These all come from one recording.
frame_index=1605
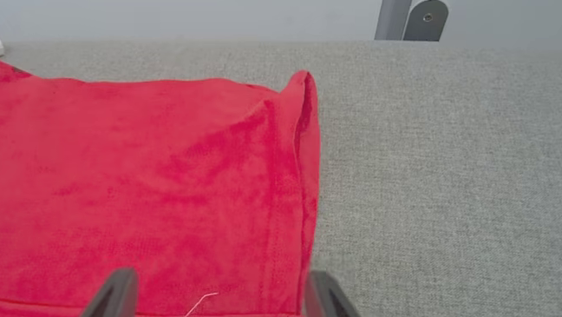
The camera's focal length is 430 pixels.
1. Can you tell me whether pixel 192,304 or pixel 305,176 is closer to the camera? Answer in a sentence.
Pixel 192,304 is closer.
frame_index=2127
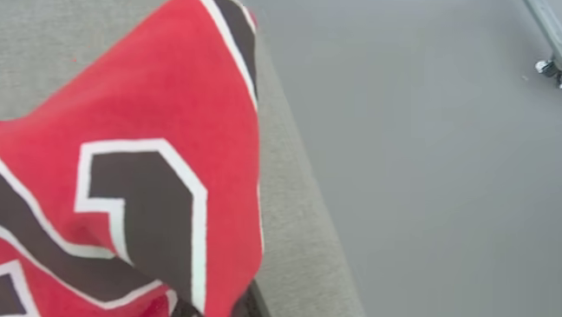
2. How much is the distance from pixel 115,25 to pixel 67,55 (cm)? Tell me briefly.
Approximately 4.0cm.
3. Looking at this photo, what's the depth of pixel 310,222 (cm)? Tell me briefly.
23.8cm or so.
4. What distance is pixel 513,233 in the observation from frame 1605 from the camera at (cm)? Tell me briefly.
Estimated at 23.0cm.
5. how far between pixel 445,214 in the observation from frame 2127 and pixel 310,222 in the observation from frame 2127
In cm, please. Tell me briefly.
Looks like 38.7cm.
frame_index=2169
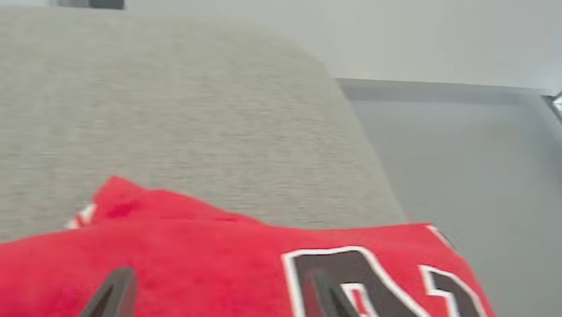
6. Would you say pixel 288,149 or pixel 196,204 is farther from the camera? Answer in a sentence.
Pixel 288,149 is more distant.
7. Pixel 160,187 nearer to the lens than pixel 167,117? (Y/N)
Y
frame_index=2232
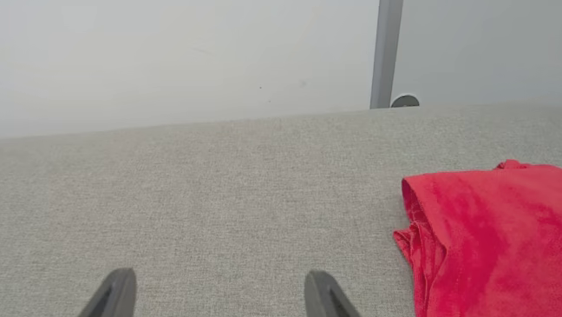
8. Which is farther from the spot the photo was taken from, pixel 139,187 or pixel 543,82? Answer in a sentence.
It would be pixel 543,82.
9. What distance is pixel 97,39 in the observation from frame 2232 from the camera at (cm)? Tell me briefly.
Somewhere near 64.0cm.
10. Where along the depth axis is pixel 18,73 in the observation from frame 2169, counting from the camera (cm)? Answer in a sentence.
I'd estimate 25.7cm.
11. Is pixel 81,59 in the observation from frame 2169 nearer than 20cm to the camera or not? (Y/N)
N
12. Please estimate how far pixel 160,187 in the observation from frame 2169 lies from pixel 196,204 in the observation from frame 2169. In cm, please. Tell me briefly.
Just about 3.1cm.
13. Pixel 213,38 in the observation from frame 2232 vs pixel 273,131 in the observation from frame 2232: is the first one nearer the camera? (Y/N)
N
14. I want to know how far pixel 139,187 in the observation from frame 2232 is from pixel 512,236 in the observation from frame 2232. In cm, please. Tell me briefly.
Approximately 28.5cm.
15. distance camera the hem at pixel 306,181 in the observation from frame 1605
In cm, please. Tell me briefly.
Around 23.5cm.
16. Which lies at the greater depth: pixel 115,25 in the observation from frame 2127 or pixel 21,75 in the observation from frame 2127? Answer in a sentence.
I think pixel 115,25 in the observation from frame 2127.
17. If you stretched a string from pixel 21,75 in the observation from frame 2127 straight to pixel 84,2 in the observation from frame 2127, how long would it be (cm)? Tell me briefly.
Close to 7.2cm.
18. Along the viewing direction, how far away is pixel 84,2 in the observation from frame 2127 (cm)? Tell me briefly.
Looks like 27.6cm.
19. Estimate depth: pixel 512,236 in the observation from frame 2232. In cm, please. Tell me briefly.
Roughly 27.1cm from the viewpoint.
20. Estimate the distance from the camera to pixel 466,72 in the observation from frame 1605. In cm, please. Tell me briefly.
About 32.3cm.
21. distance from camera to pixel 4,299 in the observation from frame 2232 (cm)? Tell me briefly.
27.3cm from the camera.
